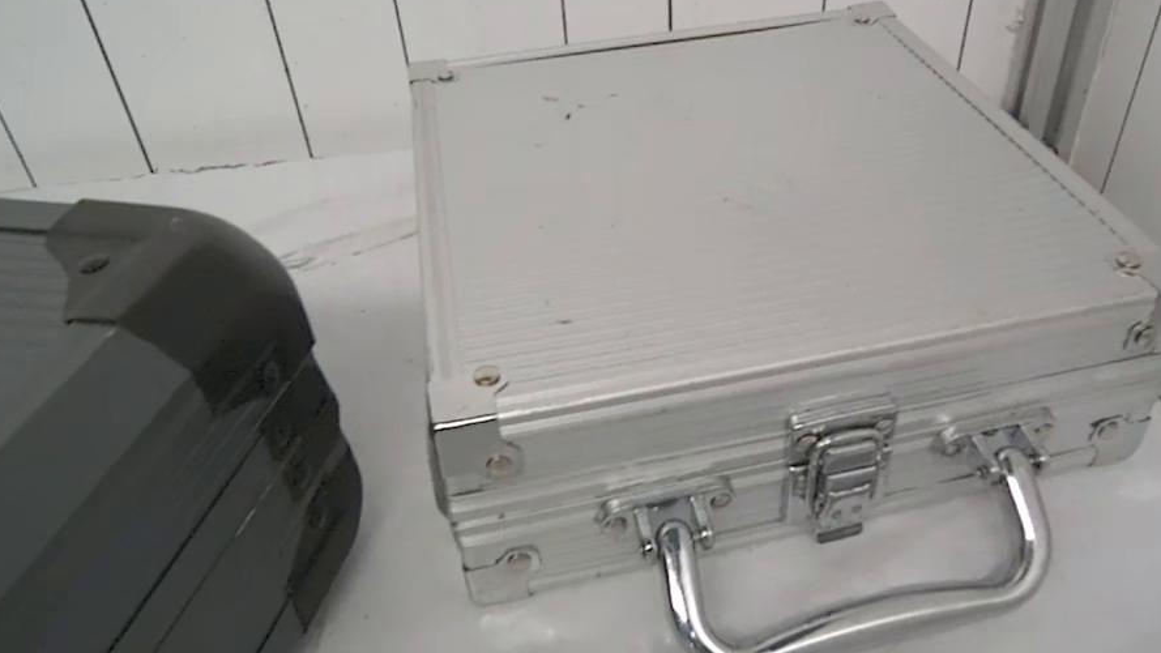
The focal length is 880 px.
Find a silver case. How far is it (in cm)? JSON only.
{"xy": [769, 240], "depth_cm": 26.7}
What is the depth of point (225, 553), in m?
0.20
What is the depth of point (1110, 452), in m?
0.29
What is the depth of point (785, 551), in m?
0.26
